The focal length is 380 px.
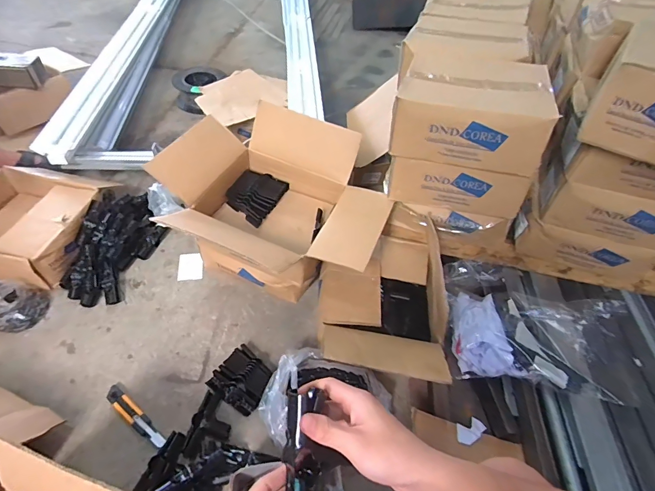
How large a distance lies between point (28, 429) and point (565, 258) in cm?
126.4

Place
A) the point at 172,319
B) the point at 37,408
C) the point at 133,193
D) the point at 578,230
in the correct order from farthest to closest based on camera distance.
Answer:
1. the point at 133,193
2. the point at 172,319
3. the point at 578,230
4. the point at 37,408

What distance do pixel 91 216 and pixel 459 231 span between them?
99.6 centimetres

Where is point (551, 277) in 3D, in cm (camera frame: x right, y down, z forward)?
(64.6, 9.3, 108.5)

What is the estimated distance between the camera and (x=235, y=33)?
2.109 m

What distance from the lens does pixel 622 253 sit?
928mm

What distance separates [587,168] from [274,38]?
5.919 feet

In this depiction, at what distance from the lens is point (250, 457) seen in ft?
2.597

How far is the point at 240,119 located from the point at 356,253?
0.787 metres

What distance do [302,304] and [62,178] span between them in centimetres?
81.6

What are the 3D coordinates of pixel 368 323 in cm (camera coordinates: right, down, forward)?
(9.4, 18.1, 86.7)

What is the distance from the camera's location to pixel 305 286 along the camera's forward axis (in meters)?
1.026

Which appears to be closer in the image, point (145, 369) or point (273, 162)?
point (145, 369)

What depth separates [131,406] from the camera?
2.709ft

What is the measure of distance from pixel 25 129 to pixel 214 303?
106.9cm

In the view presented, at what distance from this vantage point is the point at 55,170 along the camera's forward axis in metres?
1.157

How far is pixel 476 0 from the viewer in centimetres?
112.7

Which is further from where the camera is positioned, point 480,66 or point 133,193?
point 133,193

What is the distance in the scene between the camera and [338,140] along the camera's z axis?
3.212 ft

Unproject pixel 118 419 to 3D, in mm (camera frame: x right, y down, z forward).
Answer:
(-456, 380, 817)

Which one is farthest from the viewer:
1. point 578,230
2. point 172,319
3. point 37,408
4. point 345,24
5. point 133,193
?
point 345,24

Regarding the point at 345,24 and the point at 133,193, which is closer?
the point at 133,193

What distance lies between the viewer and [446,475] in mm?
341
